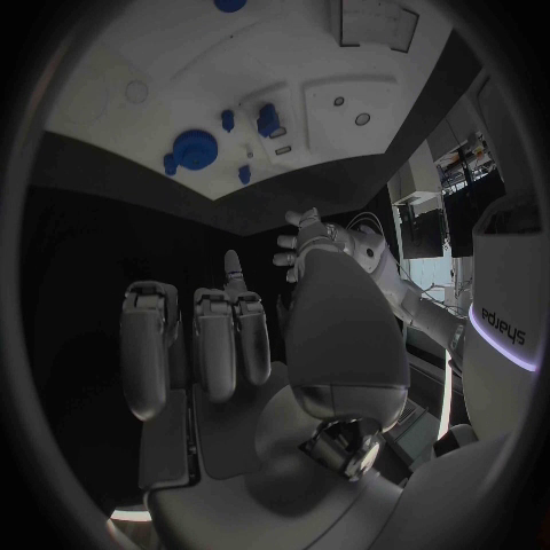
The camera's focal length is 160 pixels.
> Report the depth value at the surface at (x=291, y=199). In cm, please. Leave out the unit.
42.3
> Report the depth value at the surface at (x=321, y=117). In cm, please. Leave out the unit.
14.8
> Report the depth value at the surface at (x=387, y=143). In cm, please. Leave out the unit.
18.8
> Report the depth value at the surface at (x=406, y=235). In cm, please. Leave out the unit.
119.2
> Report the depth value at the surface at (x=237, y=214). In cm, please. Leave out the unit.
46.4
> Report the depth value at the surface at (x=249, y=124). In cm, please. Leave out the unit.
15.5
